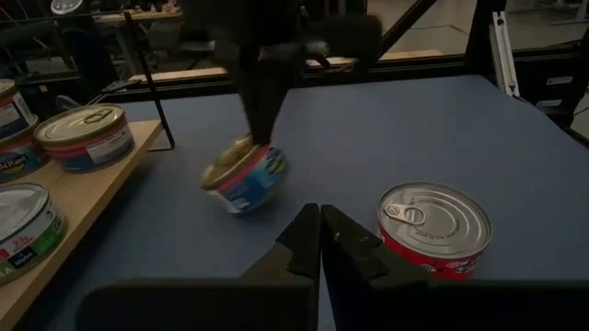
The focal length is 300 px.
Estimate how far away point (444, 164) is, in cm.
34.7
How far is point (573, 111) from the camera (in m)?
0.604
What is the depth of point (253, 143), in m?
0.267
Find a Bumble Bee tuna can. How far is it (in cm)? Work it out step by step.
Location: (244, 177)
Endpoints: (221, 201), (273, 148)
Size in the image = sqrt((273 - 221)**2 + (201 - 148)**2) = 74 px
Actual size ~ 6.9 cm
Distance from the camera = focal length * actual size / size in the image = 300 * 6.9 / 74 = 28.0 cm
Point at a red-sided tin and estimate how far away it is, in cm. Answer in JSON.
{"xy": [434, 223], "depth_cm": 23.8}
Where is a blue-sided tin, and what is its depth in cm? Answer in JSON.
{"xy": [85, 137], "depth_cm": 29.4}
